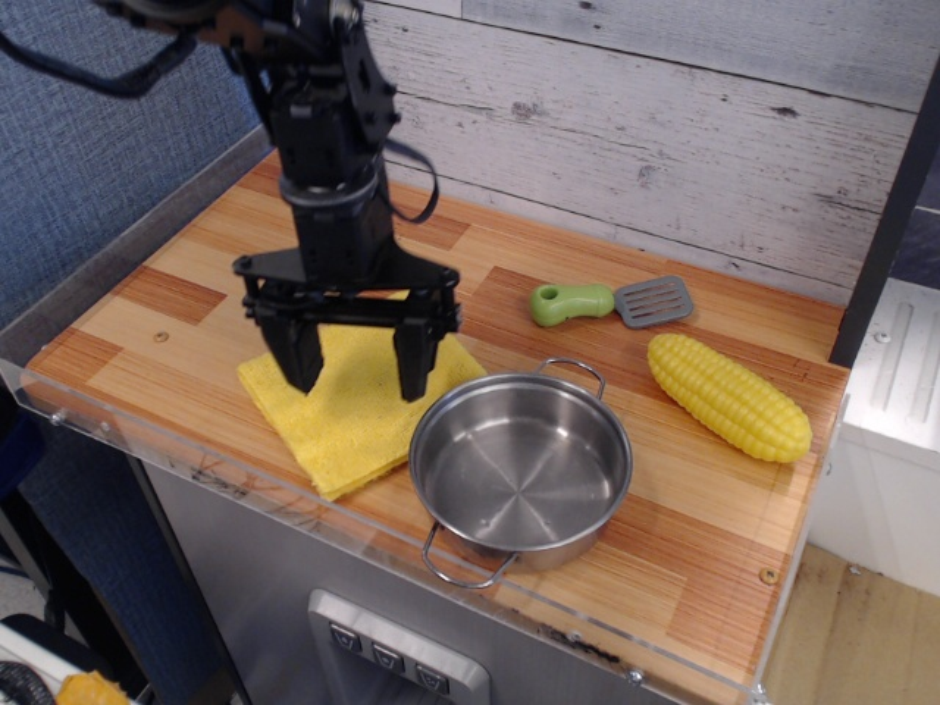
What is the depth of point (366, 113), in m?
0.336
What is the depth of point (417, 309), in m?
0.387
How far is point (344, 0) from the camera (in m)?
0.304
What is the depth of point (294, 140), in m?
0.340
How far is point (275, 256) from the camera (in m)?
0.400
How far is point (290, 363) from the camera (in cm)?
41.5
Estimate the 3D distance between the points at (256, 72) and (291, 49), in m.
0.050
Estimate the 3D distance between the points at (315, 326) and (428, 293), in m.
0.072
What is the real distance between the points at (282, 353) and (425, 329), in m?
0.073
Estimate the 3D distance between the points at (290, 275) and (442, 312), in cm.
6.8
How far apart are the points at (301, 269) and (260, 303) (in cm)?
2.6
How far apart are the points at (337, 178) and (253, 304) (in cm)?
9.0
